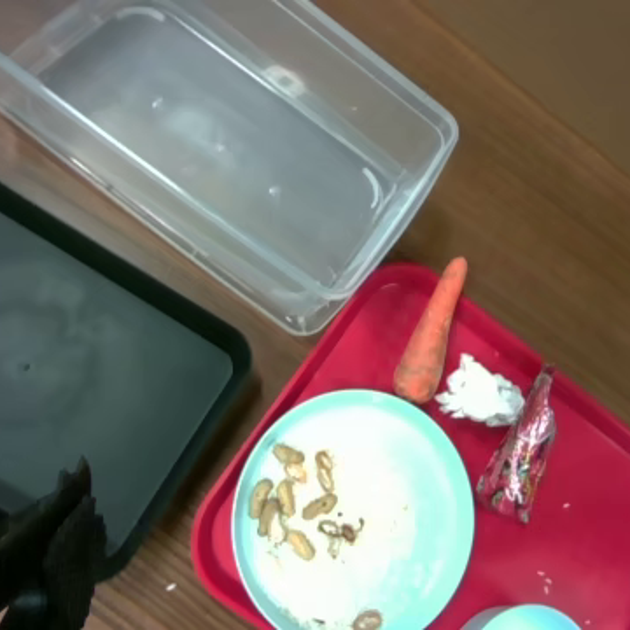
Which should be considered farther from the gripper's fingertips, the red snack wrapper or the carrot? The red snack wrapper.
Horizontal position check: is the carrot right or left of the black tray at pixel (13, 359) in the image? Right.
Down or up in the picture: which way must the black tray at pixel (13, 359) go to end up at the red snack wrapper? Down.
